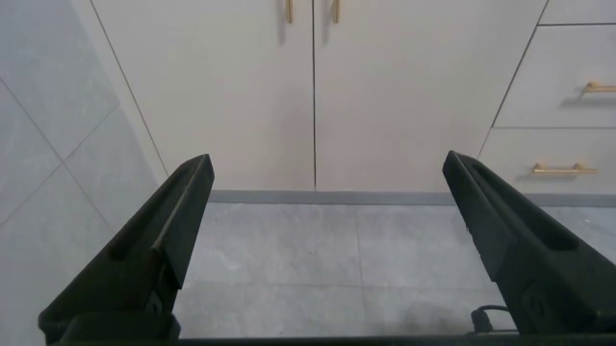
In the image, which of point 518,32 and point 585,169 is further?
point 585,169

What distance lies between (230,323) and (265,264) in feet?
0.561

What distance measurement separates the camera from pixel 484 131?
28.46 inches

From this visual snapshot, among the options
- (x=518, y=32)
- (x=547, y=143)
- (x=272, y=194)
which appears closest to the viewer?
(x=518, y=32)

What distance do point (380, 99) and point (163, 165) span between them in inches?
23.22

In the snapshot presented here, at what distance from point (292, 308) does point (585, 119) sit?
2.679 feet

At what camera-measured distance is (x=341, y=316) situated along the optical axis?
2.426 feet

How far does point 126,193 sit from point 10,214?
0.275 m

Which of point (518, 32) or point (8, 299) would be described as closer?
point (8, 299)

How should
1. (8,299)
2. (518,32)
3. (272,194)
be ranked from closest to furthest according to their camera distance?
1. (8,299)
2. (518,32)
3. (272,194)

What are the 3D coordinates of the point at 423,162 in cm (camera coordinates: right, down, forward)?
(30.0, -4.0, 79.7)

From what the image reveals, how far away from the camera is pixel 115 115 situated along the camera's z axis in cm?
69.2

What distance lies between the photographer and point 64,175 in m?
0.555

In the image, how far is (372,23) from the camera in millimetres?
568

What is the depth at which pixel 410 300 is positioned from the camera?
762 mm

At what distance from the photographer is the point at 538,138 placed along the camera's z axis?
0.736 meters

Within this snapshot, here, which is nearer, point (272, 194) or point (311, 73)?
point (311, 73)

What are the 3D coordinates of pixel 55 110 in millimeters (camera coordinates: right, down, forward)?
(-444, -121, 537)

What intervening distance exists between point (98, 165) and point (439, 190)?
2.751ft

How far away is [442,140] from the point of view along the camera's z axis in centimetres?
74.7

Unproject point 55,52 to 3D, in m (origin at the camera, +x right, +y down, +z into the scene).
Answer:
(-0.441, -0.221, 0.533)

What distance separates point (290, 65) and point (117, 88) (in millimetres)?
391

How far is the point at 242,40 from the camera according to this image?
0.599m
